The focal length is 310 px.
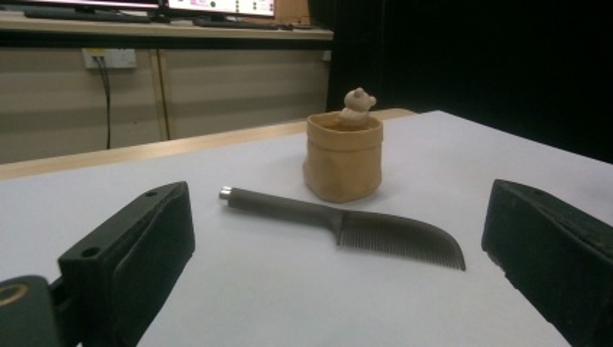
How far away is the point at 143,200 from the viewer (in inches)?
3.04

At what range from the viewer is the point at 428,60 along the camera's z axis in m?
1.21

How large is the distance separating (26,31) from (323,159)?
1052mm

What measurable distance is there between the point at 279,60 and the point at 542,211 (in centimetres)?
166.8

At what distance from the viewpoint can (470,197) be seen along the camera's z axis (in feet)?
1.17

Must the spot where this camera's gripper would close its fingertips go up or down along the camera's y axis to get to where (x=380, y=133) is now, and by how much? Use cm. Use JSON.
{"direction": "up", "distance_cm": 4.7}

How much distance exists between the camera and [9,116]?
1.07 meters

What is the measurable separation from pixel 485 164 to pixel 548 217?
1.391ft

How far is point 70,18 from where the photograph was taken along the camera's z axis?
120.5cm

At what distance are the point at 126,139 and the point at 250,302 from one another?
1358 millimetres

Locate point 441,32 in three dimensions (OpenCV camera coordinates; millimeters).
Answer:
(494, -517, 1143)

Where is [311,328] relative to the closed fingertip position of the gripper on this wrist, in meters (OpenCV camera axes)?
(-0.007, 0.089, 0.080)

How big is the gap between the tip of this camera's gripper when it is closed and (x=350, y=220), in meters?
0.17

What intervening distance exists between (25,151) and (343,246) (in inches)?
54.43

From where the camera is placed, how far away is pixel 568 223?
0.219ft

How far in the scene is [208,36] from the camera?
1035 mm

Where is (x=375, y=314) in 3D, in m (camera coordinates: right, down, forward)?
(0.045, 0.093, 0.206)

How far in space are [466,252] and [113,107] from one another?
137.6 centimetres

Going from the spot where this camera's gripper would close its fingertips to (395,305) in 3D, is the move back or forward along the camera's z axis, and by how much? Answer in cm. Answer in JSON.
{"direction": "forward", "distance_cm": 10.0}

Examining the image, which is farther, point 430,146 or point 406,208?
point 430,146

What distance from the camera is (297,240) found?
0.27 m

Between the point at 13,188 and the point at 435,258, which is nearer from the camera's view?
the point at 435,258

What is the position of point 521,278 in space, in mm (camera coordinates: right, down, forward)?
(53, 26, 77)

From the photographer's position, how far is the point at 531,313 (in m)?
0.22

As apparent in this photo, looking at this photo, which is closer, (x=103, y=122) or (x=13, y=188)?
(x=13, y=188)

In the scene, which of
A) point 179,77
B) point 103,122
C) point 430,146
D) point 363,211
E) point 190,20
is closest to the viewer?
point 363,211

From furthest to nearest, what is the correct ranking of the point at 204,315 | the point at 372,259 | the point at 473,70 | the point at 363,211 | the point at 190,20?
the point at 190,20 → the point at 473,70 → the point at 363,211 → the point at 372,259 → the point at 204,315
